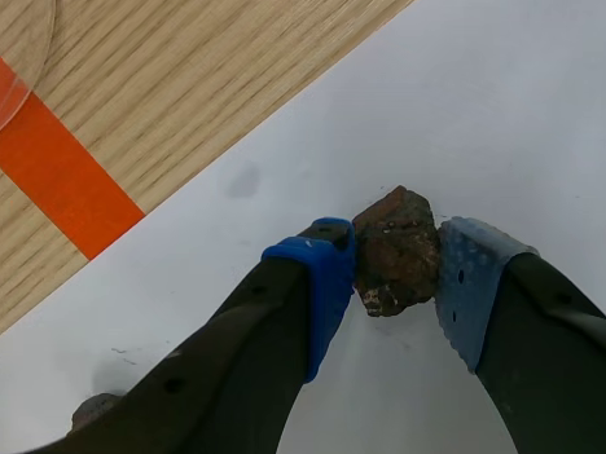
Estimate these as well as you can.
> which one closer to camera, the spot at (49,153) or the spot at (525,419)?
the spot at (525,419)
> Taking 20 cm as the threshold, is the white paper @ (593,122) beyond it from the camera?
no
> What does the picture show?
A gripper with blue-tipped fingers holds a rough brown lump that looks like a rock over white paper on a wood-grain table, with another dark lump at the lower left and an orange strip at the upper left.
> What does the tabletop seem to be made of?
It seems to be made of wood or a wood-look laminate.
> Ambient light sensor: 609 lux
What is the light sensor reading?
The ambient light sensor reads 609 lux.
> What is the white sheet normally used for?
Writing or printing on
